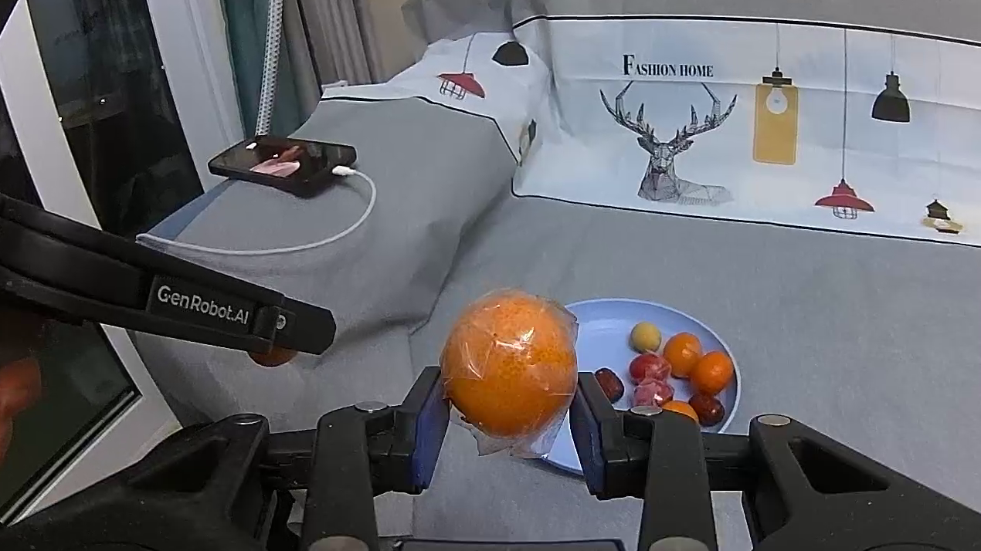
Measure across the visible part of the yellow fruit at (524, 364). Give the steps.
Physical size ≈ 3.1 cm
Endpoints: (441, 364), (575, 364)
Size in pixels = 575 - 441 = 134 px
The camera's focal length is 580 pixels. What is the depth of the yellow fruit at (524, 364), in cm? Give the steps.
Distance from the camera = focal length * physical size / size in pixels = 580 * 3.1 / 134 = 13.4 cm
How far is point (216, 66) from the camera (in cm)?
108.5
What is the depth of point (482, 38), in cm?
87.0
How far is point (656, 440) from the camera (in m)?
0.09
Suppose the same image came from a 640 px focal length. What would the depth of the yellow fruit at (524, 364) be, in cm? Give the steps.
Distance from the camera = focal length * physical size / size in pixels = 640 * 3.1 / 134 = 14.8 cm
